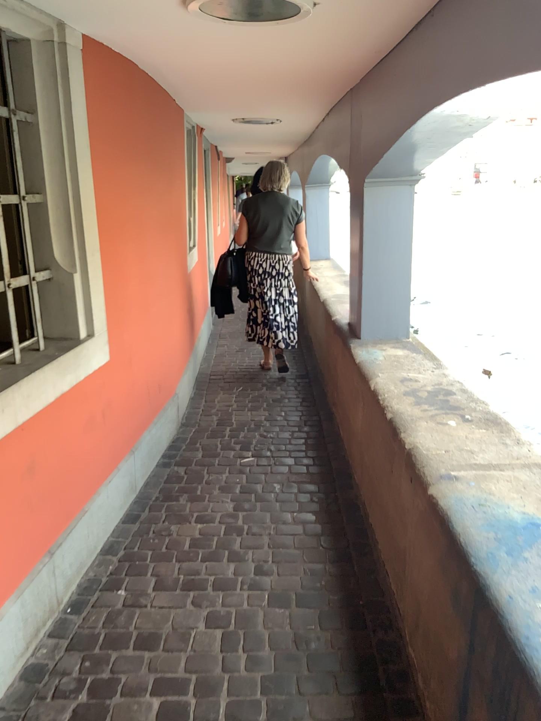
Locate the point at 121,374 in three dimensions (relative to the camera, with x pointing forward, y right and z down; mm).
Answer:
(2742, -674, 100)

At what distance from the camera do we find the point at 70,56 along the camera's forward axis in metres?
2.12

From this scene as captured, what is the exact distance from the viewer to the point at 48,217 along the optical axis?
2234mm

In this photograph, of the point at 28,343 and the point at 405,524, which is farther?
the point at 28,343

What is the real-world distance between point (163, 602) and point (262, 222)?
305 cm

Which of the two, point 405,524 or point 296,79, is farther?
point 296,79

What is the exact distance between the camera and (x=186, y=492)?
2920mm

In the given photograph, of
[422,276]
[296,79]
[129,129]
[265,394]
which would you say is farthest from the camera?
[265,394]

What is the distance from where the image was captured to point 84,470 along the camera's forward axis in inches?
92.7

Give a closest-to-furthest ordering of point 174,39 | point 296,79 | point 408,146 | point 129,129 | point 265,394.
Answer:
point 174,39
point 408,146
point 129,129
point 296,79
point 265,394

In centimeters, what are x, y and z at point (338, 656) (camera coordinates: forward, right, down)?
(190, 22, 96)

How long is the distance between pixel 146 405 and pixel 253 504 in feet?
2.59

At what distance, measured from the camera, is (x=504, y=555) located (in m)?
1.37

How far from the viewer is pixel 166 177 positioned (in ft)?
11.0

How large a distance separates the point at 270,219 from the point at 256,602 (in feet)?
9.92

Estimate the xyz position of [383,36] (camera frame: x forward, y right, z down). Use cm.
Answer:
(218, 41, -114)

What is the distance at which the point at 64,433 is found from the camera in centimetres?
218

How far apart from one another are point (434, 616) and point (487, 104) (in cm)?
151

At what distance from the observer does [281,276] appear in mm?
4594

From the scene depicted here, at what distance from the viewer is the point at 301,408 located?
13.1ft

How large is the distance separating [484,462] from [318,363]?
9.22 ft

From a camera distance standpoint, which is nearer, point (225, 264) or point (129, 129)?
point (129, 129)

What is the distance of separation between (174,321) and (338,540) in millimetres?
1774
